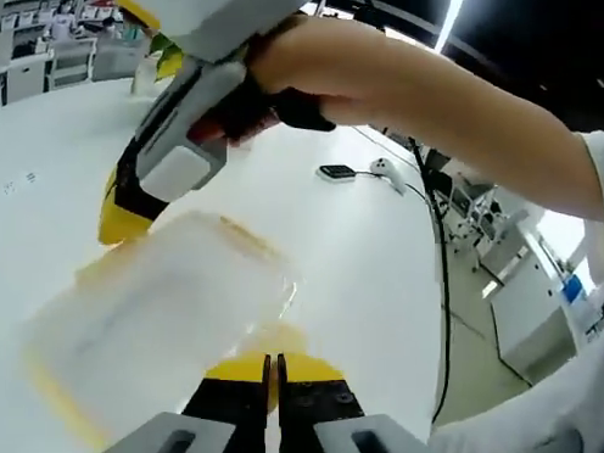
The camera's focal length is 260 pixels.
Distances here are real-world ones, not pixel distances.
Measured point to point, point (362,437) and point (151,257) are 0.244 m apart.
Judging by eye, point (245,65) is 0.089 m from the camera.
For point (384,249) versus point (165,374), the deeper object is point (384,249).
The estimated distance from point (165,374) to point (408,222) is 0.550 m.
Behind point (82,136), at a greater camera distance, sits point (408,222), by 0.236 m.
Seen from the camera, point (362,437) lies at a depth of 0.051 m.
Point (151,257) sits 0.225 m from the camera.
